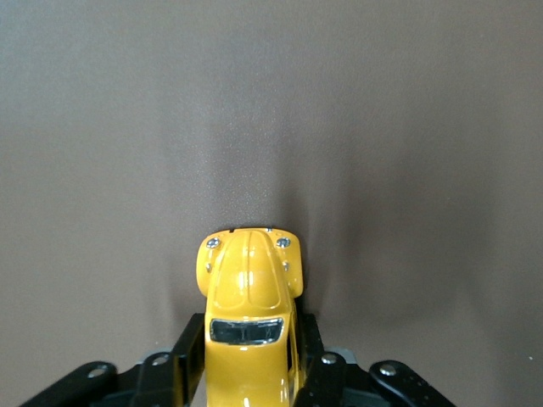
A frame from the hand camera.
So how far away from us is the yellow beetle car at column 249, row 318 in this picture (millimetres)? 128 mm
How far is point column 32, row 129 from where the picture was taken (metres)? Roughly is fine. 0.16 m
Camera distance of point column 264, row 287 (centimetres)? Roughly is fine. 13 cm
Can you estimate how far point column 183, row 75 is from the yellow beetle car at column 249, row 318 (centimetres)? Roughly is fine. 11 cm
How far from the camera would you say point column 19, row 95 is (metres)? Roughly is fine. 0.16 m
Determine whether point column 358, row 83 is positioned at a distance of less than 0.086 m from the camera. no
